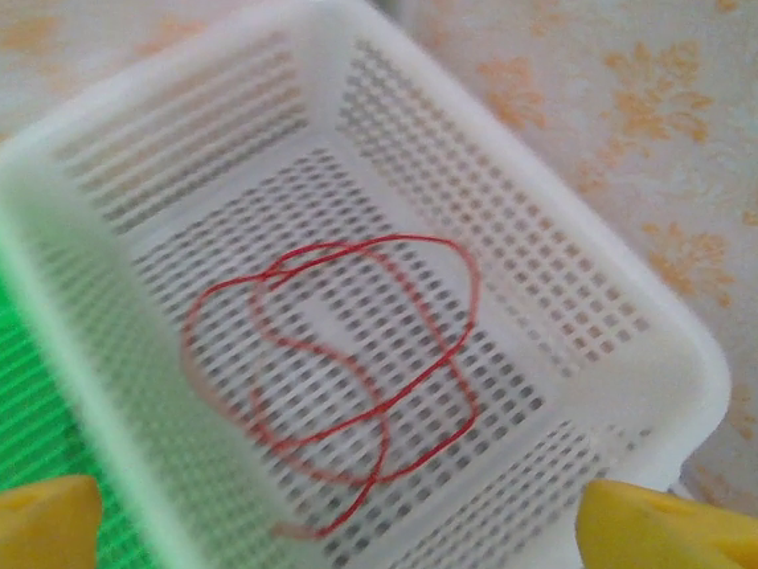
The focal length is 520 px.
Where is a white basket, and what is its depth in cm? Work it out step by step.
Location: (652, 328)
Edge pixels: (109, 470), (581, 201)
Span in pixels = √((581 - 109)² + (470 - 201)²) = 543 px
True span ≈ 26.9 cm
Depth = focal length · true span / span in pixels = 520 · 26.9 / 543 = 25.8 cm
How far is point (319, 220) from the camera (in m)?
0.386
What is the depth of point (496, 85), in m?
0.320
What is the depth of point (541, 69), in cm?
28.3
